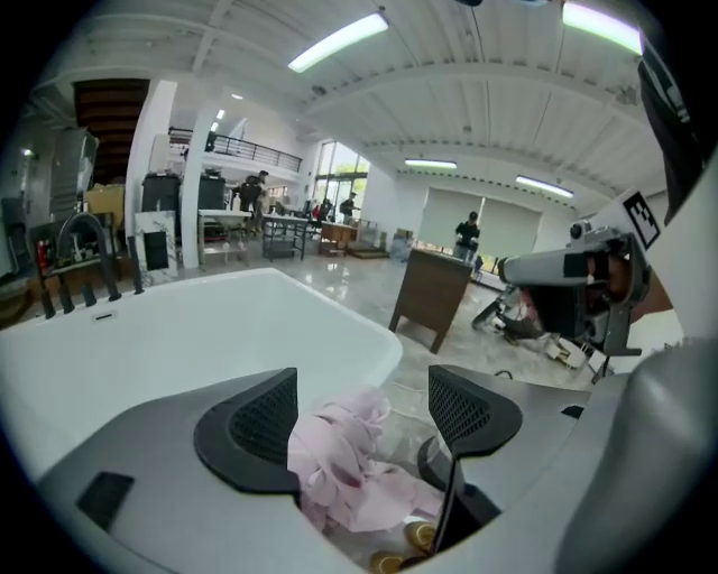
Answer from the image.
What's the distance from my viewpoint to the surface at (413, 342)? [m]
Roughly 1.433 meters.
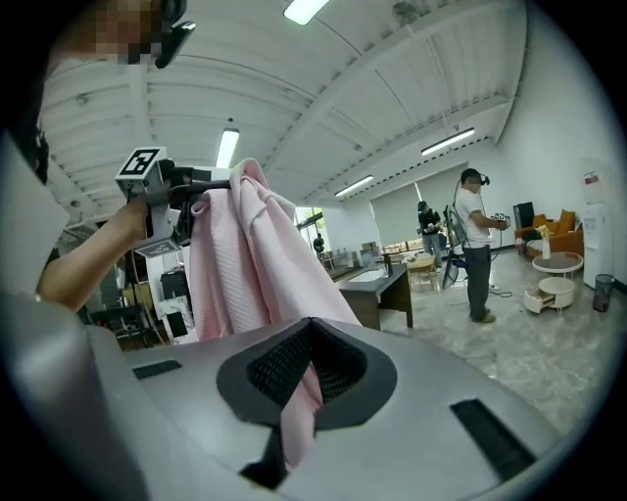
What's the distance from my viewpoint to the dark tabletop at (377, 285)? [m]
Roughly 1.026 meters.
